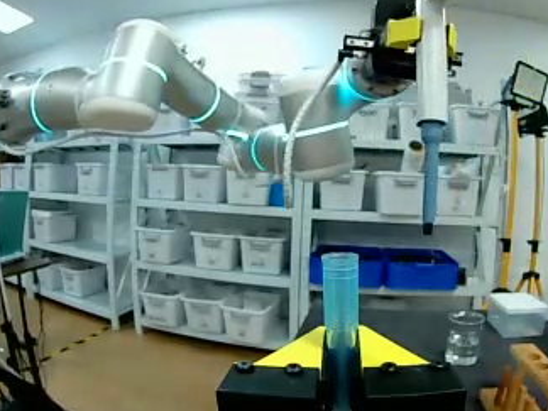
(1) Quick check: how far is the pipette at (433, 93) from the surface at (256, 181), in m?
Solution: approximately 1.87 m
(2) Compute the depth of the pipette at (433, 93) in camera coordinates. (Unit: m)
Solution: approximately 0.24 m
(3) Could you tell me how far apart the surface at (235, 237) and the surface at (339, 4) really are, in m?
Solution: approximately 1.96 m
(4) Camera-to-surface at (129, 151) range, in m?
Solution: approximately 2.73 m
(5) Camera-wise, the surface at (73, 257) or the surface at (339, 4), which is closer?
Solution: the surface at (339, 4)
